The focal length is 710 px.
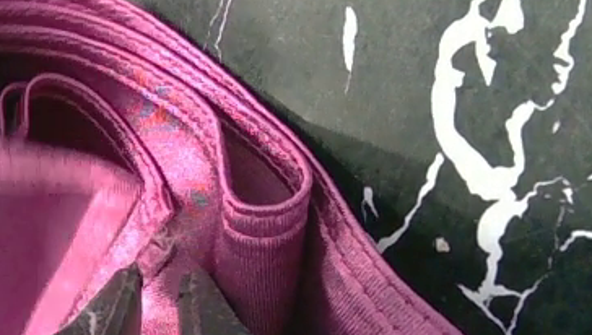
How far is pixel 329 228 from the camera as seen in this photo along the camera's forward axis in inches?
5.06

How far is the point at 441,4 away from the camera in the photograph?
11.4 centimetres

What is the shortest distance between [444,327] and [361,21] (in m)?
0.052

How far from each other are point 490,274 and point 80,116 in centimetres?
9.4

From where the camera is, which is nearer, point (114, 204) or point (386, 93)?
point (386, 93)

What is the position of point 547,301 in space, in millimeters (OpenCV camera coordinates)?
(37, 20, 110)

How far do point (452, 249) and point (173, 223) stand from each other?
0.059m

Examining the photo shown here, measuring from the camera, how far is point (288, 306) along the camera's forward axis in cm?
13.6

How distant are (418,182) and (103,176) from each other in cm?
7.4

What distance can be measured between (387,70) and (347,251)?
0.032m

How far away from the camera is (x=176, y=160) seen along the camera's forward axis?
14.6 centimetres

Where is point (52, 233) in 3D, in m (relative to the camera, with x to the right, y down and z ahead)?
(-0.060, 0.016, 0.168)

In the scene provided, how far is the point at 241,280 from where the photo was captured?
13.3 centimetres

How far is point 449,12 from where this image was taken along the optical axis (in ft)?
0.372

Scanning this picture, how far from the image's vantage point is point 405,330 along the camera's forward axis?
12.3 cm

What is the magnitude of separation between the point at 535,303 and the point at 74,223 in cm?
10.4

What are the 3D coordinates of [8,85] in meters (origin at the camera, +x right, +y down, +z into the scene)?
(-0.067, -0.019, 0.158)

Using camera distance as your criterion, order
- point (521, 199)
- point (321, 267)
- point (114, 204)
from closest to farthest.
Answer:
1. point (521, 199)
2. point (321, 267)
3. point (114, 204)

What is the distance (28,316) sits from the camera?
0.186m

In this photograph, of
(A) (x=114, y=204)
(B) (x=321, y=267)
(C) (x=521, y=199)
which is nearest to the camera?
(C) (x=521, y=199)

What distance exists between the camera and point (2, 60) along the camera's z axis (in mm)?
154

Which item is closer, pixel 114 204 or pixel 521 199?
pixel 521 199

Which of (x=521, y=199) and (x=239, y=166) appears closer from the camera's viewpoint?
(x=521, y=199)
